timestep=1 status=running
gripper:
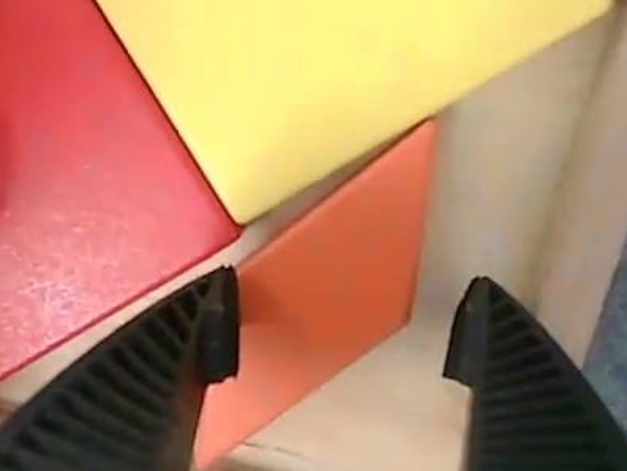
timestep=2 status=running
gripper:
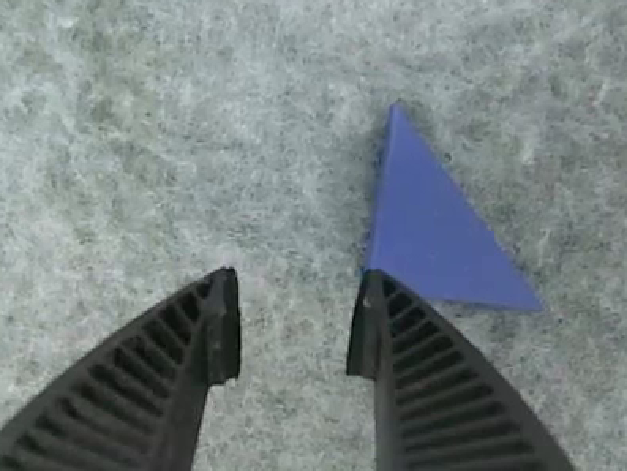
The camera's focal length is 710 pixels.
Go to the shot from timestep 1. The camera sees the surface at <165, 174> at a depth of 117 millimetres.
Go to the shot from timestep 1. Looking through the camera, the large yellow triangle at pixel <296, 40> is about 111 millimetres away.
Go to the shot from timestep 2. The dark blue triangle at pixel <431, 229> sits 183 millimetres from the camera.
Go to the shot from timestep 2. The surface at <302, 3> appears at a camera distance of 181 millimetres.
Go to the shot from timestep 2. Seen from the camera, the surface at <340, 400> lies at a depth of 193 millimetres.
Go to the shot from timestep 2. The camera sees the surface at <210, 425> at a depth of 190 millimetres.
